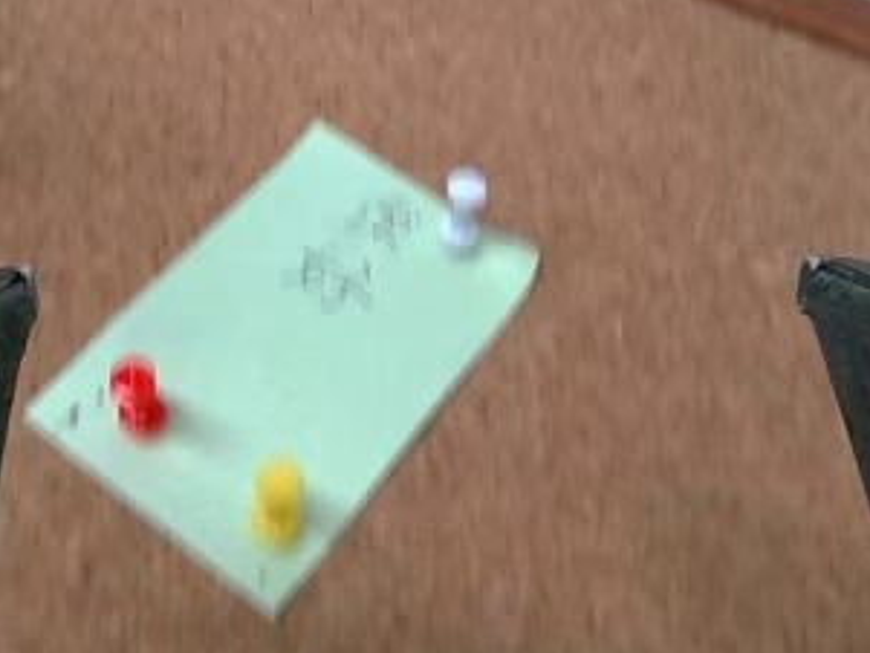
Q: How wide is the pale green note at <316, 322>, so I know how far to open the claw? (Unit: millimeters)
A: 50 millimeters
